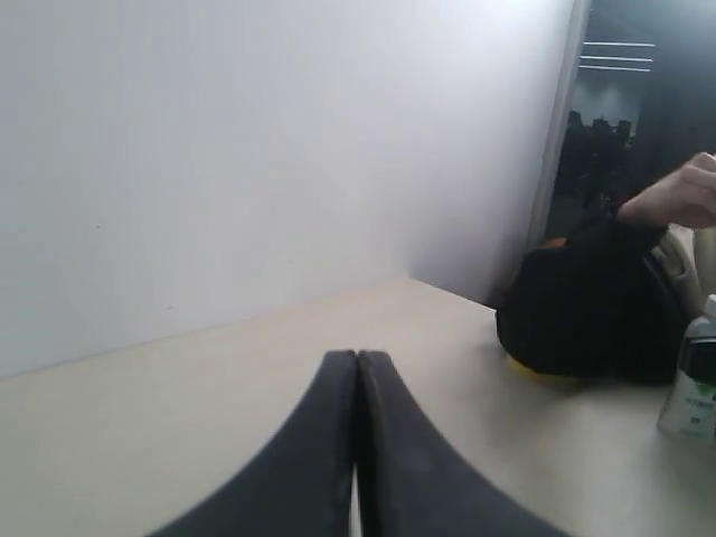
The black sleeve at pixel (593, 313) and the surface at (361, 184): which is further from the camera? the surface at (361, 184)
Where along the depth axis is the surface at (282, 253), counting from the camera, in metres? ~0.876 m
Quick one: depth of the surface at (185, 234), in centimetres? ~74.0 cm
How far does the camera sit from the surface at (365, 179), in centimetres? ~95.8 cm
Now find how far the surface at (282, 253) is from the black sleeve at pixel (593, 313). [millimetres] ~458 mm
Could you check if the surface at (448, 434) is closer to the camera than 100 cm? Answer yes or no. yes
